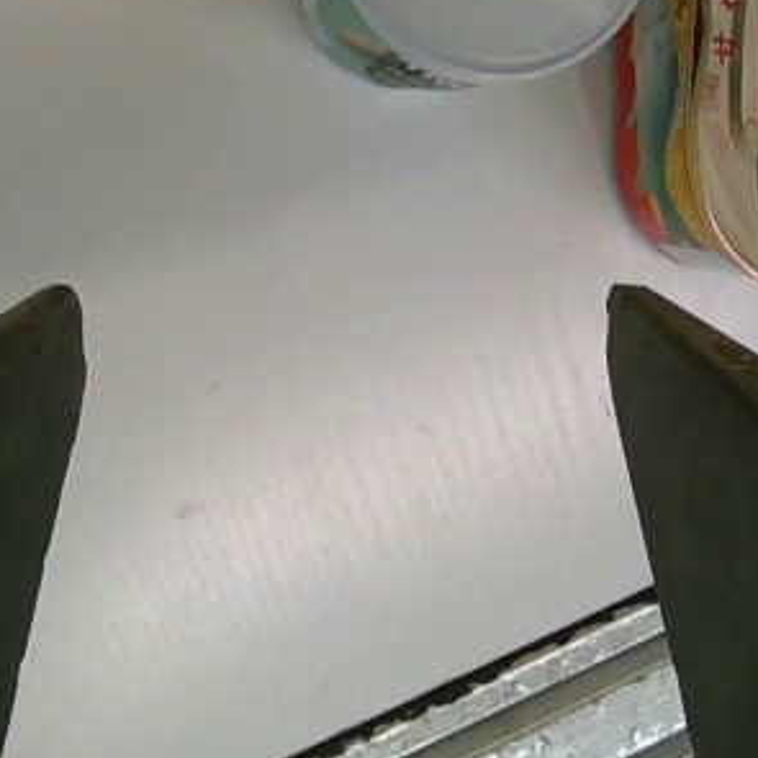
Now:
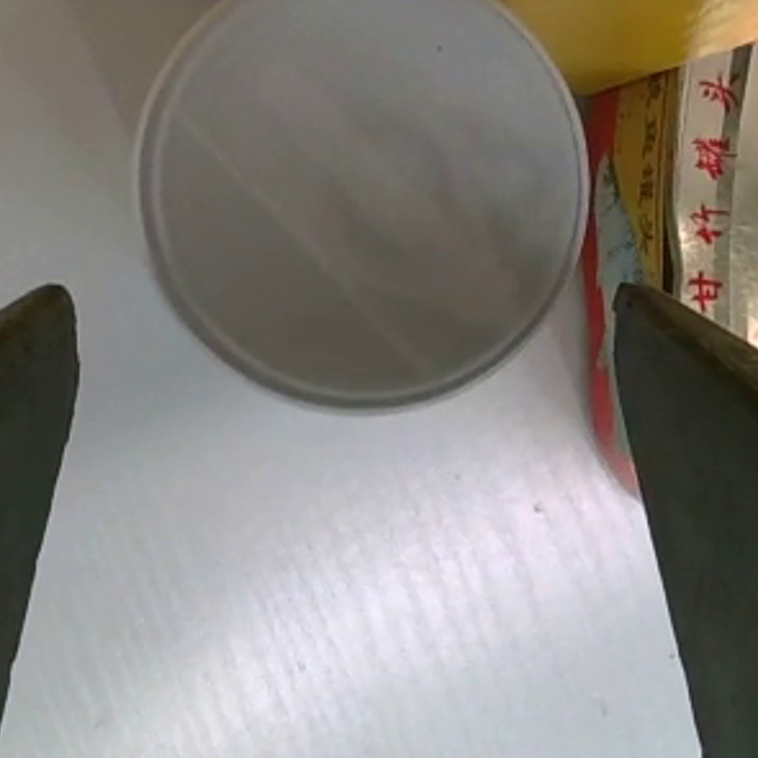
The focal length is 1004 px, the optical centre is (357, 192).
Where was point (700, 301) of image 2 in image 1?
[719, 56]
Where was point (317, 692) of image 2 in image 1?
[383, 377]
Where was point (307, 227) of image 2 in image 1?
out of view
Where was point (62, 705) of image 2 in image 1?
[179, 371]
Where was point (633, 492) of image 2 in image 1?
[643, 236]
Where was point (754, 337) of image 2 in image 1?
[757, 88]
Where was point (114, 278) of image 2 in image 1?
[241, 25]
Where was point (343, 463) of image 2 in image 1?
[415, 193]
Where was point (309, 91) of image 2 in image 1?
out of view
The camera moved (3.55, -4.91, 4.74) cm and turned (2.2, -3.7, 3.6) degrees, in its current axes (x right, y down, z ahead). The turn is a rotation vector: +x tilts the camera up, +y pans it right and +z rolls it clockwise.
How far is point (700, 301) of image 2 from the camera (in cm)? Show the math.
Match in image 1: (719, 56)
Lens distortion: small
Corrected for the turn = (719, 56) rotated by (-2.2, 3.7, -3.6) degrees = (784, 67)
Disparity in y = 67 - 301 = -234 px
Pixels from centre = 67 - 192 = -125 px
Depth = (focal length * move down - pixels from centre * move ahead) / disparity = (1004 * (-4.91) - (-125) * 4.74) / (-234) = (-4929.64 - (-592.5)) / (-234) = -4337.14 / (-234) = 18.5 cm
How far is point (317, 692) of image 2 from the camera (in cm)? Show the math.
Match in image 1: (383, 377)
Lens distortion: small
Corrected for the turn = (383, 377) rotated by (-2.2, 3.7, -3.6) degrees = (461, 414)
Disparity in y = 414 - 692 = -278 px
Pixels from centre = 414 - 192 = 222 px
Depth = (focal length * move down - pixels from centre * move ahead) / disparity = (1004 * (-4.91) - 222 * 4.74) / (-278) = (-4929.64 - 1052.28) / (-278) = -5981.92 / (-278) = 21.5 cm
